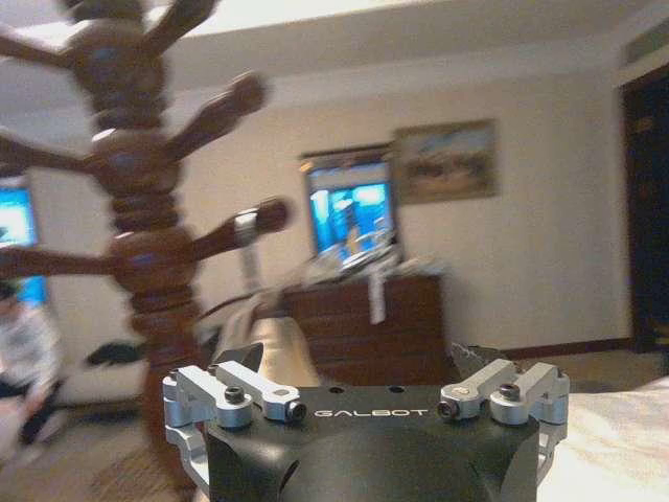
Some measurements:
(1) So how far away from us is the wooden coat stand at 141,225 in this picture, in meters?
Solution: 0.38 meters
(2) I'd like to know the distance between point 68,240 and the wooden coat stand at 141,225. [meters]
Solution: 3.86 meters
(3) What's the distance from my viewpoint to point 553,342, in meters?
Solution: 3.49 meters
(4) Distance of point 574,301 from the lens, in meters?
Solution: 3.45 meters
(5) Looking at this photo, is point 68,240 or point 487,40 farther from where the picture was taken?
Solution: Point 68,240
(6) Range to point 448,110, in meters?
Solution: 3.33 meters
(7) I want to know how far point 419,226 is from the camera. [meters]
Solution: 3.43 meters
